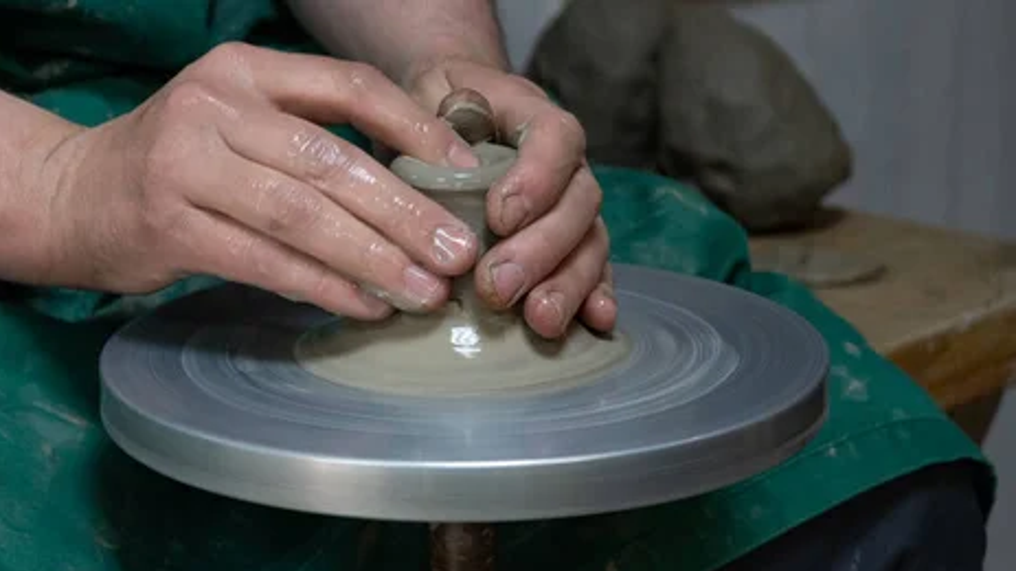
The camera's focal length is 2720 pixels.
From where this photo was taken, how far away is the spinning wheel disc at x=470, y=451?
107.3 cm.
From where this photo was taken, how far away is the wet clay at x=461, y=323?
118.0 cm.
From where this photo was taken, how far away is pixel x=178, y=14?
145.2 cm.
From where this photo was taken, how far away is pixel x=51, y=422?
126.5 cm.
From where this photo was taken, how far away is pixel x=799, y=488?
133.0 cm.
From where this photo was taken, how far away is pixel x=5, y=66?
143.1 cm.
